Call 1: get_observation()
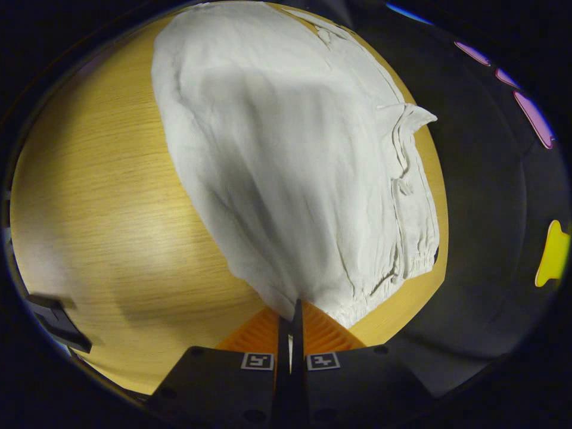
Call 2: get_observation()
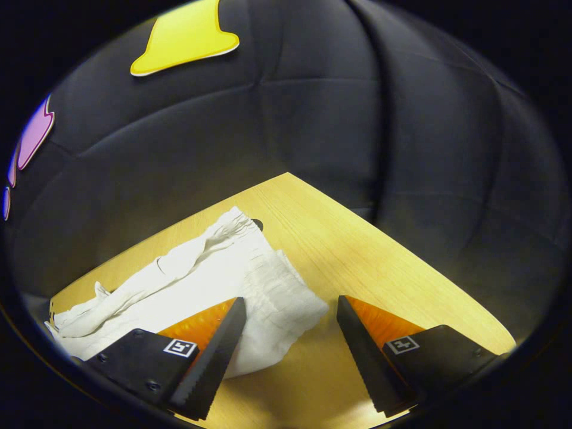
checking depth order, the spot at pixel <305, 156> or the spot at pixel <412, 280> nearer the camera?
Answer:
the spot at pixel <412, 280>
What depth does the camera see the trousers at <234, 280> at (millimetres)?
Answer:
189 mm
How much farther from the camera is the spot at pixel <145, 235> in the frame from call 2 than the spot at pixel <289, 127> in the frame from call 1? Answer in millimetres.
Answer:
203 mm
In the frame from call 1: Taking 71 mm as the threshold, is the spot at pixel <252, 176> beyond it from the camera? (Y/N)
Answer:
Y
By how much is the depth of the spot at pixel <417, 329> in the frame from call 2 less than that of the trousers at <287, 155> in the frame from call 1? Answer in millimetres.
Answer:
54 mm
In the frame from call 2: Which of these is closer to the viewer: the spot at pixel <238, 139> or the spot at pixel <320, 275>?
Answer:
the spot at pixel <320, 275>
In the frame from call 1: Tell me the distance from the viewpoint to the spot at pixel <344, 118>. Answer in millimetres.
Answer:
146 mm
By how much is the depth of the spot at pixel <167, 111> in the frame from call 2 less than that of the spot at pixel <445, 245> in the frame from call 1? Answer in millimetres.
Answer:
129 mm
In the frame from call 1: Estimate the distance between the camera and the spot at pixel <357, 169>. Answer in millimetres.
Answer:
153 mm
